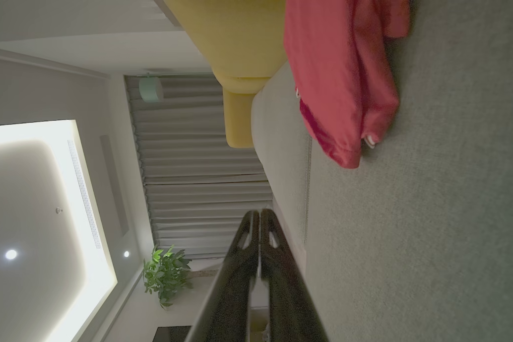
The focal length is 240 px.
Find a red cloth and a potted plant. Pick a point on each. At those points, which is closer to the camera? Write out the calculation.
Red cloth: pixel (337, 31), depth ~ 16.4 cm
Potted plant: pixel (165, 269), depth ~ 337.7 cm
Comparison: 16.4 < 337.7
Closer: red cloth
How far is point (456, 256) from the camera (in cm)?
12.7
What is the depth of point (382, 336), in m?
0.195
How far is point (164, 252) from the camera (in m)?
3.685
